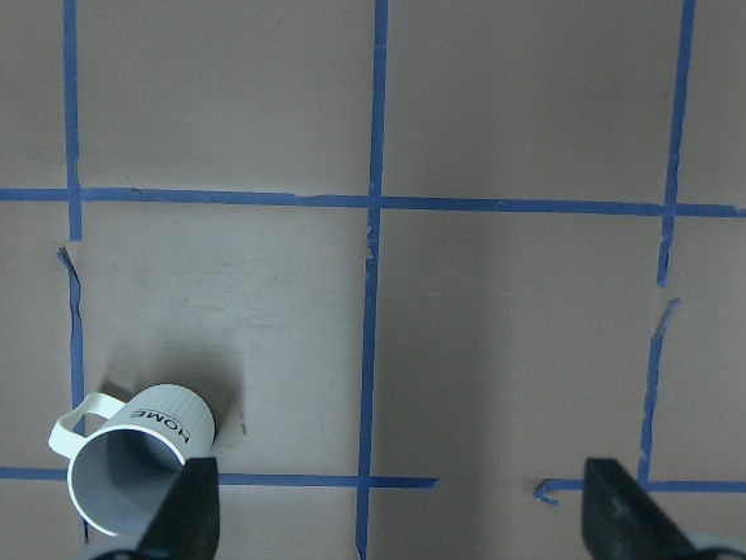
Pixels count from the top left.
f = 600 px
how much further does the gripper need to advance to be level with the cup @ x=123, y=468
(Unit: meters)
0.297 meters.
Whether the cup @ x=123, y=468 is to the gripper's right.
No.
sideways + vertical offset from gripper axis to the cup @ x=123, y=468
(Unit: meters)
0.191 meters to the left; 0.140 meters down.
